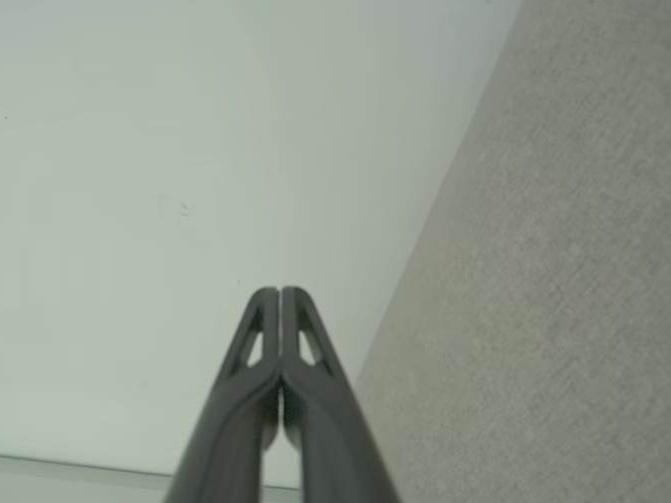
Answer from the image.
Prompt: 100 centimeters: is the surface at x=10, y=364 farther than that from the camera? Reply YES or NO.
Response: NO

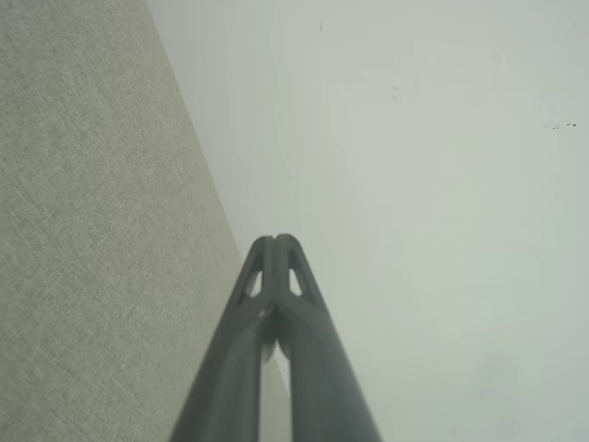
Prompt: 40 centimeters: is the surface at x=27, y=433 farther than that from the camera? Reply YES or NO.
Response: NO

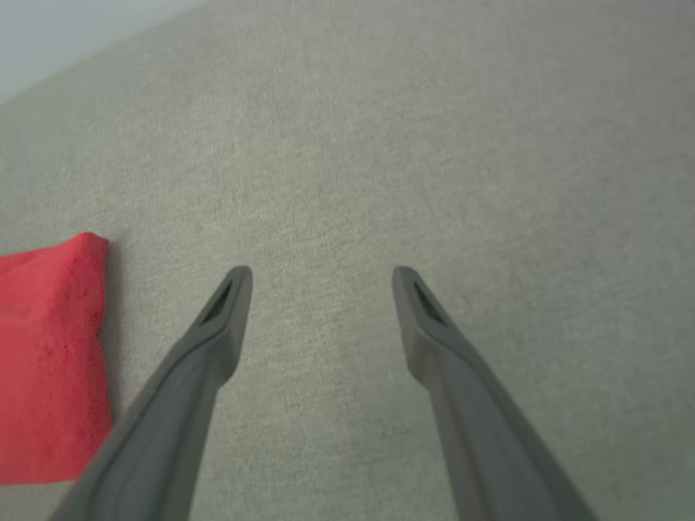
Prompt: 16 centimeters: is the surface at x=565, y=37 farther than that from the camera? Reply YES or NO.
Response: YES

